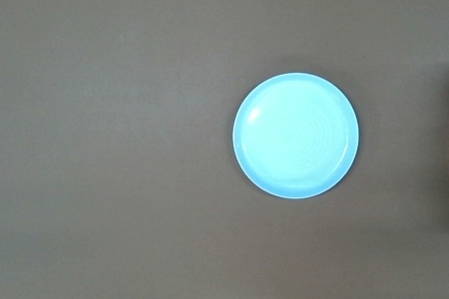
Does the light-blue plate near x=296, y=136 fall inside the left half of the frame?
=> no
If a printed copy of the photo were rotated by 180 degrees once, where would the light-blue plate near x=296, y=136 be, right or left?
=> left
